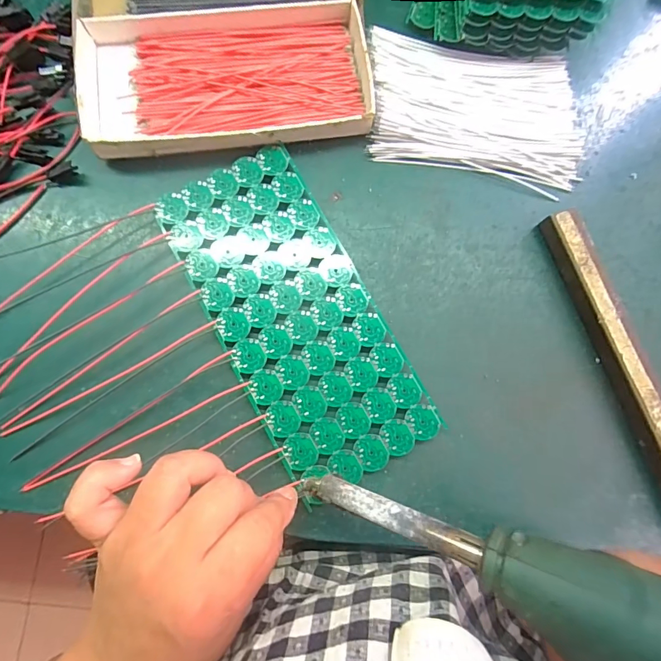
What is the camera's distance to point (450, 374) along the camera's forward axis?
0.885 ft

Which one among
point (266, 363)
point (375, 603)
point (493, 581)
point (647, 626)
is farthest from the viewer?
point (266, 363)

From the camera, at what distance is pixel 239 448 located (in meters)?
0.256

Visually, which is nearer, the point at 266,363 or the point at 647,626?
the point at 647,626

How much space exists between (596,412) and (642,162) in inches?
7.31

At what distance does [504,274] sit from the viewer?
28.4 centimetres

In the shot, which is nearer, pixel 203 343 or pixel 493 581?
pixel 493 581

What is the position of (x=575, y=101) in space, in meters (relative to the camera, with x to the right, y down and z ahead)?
(0.178, -0.167, 0.301)

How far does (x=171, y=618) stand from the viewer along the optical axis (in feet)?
0.560

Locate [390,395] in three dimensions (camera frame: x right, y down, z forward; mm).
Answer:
(37, 41, 258)

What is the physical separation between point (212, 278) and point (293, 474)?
0.132 m

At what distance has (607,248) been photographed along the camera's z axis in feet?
0.951

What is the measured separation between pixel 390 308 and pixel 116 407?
184 millimetres

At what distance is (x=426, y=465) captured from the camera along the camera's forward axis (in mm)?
260

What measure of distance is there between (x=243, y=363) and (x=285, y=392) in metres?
0.032

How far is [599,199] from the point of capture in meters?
0.296

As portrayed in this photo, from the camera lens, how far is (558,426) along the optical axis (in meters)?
0.268

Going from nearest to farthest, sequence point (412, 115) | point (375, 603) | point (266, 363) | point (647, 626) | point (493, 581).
point (647, 626) < point (493, 581) < point (375, 603) < point (266, 363) < point (412, 115)

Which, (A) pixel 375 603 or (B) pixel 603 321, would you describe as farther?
(B) pixel 603 321

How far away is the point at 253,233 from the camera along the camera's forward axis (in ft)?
0.887

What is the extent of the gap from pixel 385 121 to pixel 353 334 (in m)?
0.147

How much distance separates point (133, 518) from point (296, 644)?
0.092m

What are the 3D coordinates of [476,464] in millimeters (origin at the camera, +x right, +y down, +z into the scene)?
(93, 85, 263)
